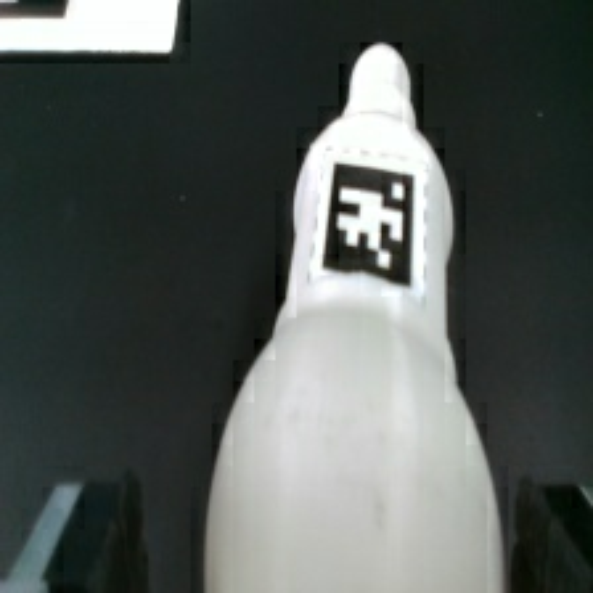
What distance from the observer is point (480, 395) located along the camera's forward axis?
0.131m

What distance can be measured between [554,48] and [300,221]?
12.9cm

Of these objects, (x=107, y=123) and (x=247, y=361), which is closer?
(x=247, y=361)

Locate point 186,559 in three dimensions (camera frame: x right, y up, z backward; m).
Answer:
(-0.032, -0.043, -0.119)

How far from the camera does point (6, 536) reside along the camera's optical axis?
122 mm

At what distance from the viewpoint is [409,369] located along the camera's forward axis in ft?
0.250

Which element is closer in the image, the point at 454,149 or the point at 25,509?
the point at 25,509

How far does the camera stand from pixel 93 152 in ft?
0.529

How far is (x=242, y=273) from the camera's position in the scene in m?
0.145

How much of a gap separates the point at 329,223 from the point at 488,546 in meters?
0.050

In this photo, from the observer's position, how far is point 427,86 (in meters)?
0.167

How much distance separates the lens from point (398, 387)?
0.240 ft

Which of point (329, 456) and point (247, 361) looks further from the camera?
point (247, 361)

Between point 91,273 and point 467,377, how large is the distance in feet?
0.419

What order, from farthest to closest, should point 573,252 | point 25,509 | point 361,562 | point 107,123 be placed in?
1. point 107,123
2. point 573,252
3. point 25,509
4. point 361,562

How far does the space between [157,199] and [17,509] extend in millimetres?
70

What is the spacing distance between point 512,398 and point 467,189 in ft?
0.150

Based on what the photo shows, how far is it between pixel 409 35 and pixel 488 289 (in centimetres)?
7.1

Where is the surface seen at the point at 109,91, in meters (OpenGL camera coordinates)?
(-0.077, 0.046, -0.170)

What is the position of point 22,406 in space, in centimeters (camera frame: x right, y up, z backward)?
(-8.8, -2.0, -13.3)

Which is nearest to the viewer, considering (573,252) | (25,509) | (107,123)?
(25,509)

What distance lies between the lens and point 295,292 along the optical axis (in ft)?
0.315

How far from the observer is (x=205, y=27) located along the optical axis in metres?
0.178
